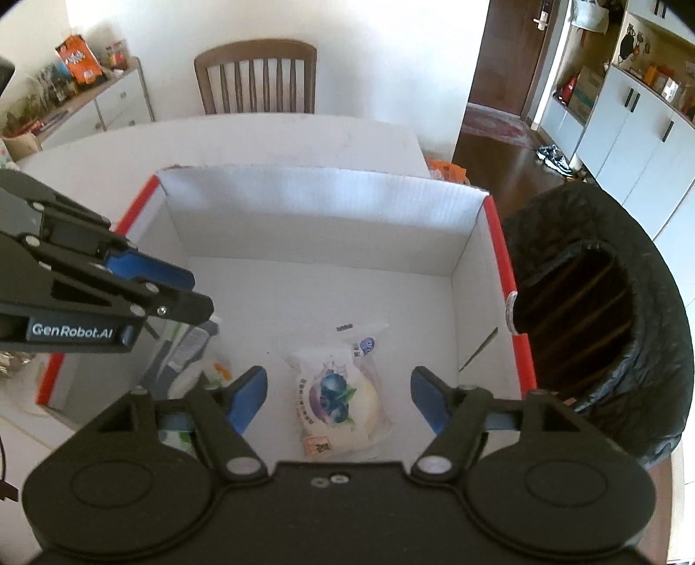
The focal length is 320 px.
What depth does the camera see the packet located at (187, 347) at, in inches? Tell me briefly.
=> The packet located at (187, 347) sits about 7.3 inches away.
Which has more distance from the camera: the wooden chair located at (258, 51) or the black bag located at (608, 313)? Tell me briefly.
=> The more distant is the wooden chair.
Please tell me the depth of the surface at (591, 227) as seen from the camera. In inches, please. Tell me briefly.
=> 15.1 inches from the camera.
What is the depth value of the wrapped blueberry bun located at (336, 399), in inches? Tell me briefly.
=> Depth: 7.7 inches.
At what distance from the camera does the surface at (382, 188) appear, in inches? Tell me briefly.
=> It's 9.0 inches away.
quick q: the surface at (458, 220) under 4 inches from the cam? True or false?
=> false
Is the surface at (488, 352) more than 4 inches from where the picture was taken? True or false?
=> true
